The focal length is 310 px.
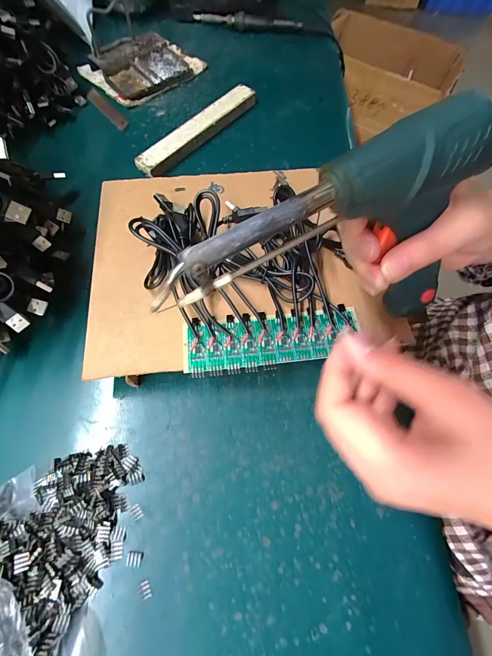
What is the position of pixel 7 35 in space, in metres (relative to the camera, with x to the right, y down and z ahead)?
(-0.267, -0.328, 0.334)

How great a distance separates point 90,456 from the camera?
0.243m

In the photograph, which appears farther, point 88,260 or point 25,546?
point 88,260

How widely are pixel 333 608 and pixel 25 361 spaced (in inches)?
11.59

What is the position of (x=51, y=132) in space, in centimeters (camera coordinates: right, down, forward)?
(-25.0, -25.3, 39.1)

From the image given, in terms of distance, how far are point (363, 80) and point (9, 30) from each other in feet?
3.517

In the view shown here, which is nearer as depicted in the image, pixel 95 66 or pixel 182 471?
pixel 182 471

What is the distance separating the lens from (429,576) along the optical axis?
8.49 inches

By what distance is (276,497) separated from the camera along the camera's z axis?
0.236 metres

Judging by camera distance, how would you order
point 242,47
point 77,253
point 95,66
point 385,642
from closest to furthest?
point 385,642 < point 77,253 < point 95,66 < point 242,47

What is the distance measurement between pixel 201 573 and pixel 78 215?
344 mm

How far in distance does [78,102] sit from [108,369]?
0.403m

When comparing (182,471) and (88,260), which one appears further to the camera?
(88,260)

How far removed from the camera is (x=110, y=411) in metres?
0.259

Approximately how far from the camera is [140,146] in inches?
15.34

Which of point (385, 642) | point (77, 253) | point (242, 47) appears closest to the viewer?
point (385, 642)

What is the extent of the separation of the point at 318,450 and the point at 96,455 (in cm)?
17.1

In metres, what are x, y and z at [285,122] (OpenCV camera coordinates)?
(0.054, -0.288, 0.419)

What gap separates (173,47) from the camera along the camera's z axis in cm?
45.8

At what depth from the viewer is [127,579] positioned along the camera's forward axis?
0.216m

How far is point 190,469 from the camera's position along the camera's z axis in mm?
241

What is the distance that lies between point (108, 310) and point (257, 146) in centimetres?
29.2

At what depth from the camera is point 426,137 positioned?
0.143 metres
